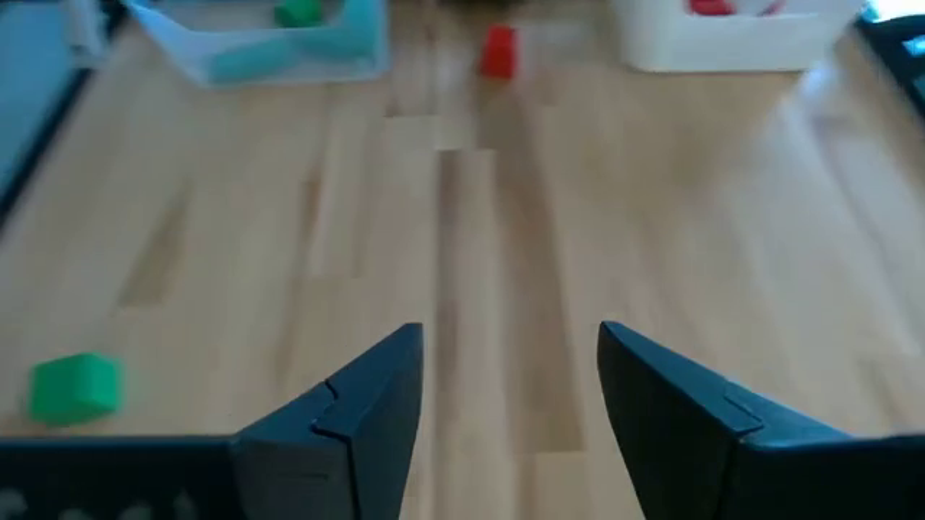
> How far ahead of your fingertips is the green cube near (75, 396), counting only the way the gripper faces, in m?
Approx. 0.114 metres.
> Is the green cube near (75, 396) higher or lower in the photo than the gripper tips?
Lower.
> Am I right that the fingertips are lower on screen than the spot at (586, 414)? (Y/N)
N.
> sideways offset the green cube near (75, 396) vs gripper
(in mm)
226 millimetres left.
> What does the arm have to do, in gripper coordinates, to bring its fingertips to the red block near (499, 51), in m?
0.012 metres right / 0.083 metres up / 0.347 metres forward.
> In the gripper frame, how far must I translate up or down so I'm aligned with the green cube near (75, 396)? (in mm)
102 millimetres down.
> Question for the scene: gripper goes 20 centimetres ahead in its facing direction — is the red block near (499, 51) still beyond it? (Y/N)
Y.
